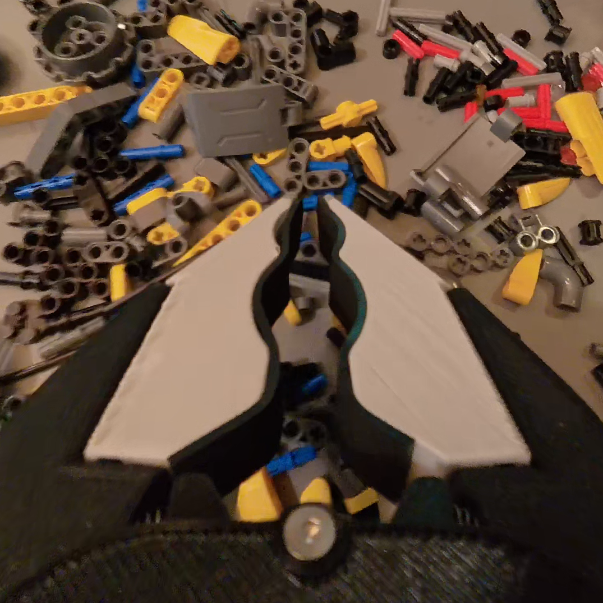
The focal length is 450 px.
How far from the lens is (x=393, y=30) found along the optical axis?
180 millimetres

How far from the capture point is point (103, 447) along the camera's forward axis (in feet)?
0.227

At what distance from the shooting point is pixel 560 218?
0.537 feet

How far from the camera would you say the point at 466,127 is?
6.39 inches

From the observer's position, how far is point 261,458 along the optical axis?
3.03 inches

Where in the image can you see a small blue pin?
(310, 203)

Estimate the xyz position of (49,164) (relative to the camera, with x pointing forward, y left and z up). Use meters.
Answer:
(0.171, 0.096, 0.053)

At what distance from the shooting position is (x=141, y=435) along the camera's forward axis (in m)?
0.070

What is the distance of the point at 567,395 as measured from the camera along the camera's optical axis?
0.074 metres

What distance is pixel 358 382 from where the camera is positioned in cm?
7.7

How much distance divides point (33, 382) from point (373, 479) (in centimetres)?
13.4

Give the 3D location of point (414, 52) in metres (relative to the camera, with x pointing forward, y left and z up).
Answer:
(0.173, -0.046, 0.103)

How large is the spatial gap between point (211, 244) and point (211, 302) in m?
0.073
